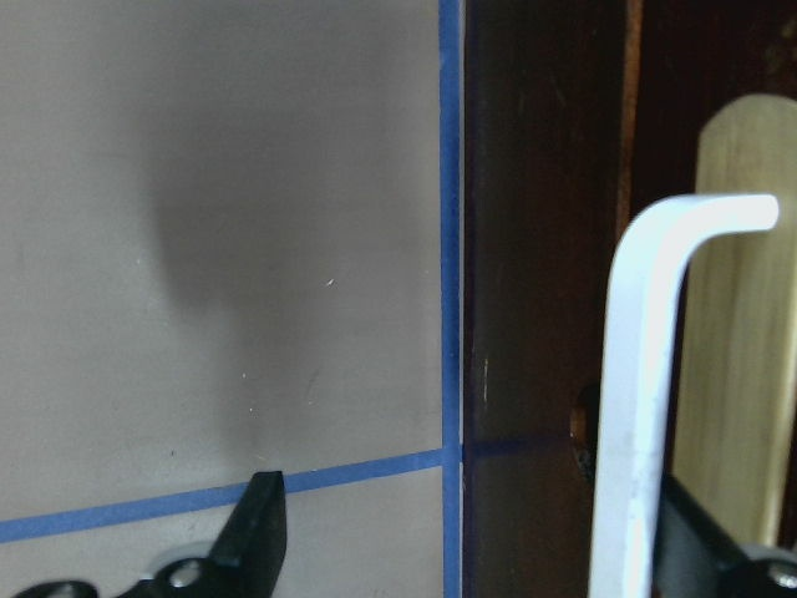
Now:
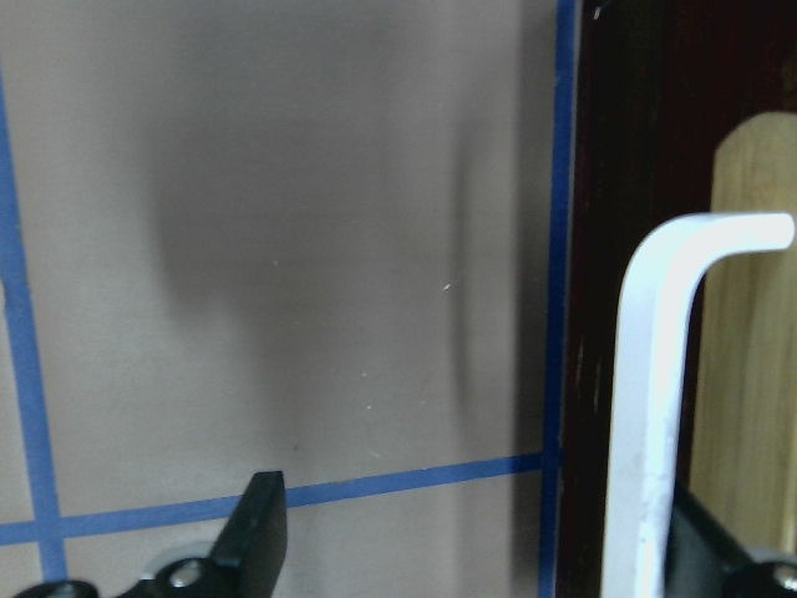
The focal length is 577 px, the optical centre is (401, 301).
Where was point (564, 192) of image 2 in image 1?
[454, 181]
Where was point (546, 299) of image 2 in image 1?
[439, 292]
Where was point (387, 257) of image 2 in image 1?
[263, 252]
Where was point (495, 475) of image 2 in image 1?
[392, 473]
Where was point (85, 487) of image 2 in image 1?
out of view
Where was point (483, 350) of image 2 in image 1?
[374, 347]
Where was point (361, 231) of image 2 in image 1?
[232, 225]
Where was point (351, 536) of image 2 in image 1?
hidden
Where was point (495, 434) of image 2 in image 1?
[390, 432]
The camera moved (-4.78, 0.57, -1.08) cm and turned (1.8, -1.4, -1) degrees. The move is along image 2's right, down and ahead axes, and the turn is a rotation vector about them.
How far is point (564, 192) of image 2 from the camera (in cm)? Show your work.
Same point in image 1: (454, 181)
Lens distortion: small
With the camera's turn undone = (454, 181) rotated by (-1.8, 1.4, 1) degrees = (470, 201)
Shift in x = 470 - 564 = -94 px
Pixels from centre = 470 - 401 = 69 px
Depth = (focal length * move right - pixels from centre * move ahead) / shift = (577 * (-4.78) - 69 * (-1.08)) / (-94) = (-2758.06 - (-74.52)) / (-94) = -2683.54 / (-94) = 28.5 cm
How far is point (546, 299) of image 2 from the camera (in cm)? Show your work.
Same point in image 1: (439, 292)
Lens distortion: small
With the camera's turn undone = (439, 292) rotated by (-1.8, 1.4, 1) degrees = (453, 311)
Shift in x = 453 - 546 = -93 px
Pixels from centre = 453 - 401 = 52 px
Depth = (focal length * move right - pixels from centre * move ahead) / shift = (577 * (-4.78) - 52 * (-1.08)) / (-93) = (-2758.06 - (-56.16)) / (-93) = -2701.9 / (-93) = 29.1 cm
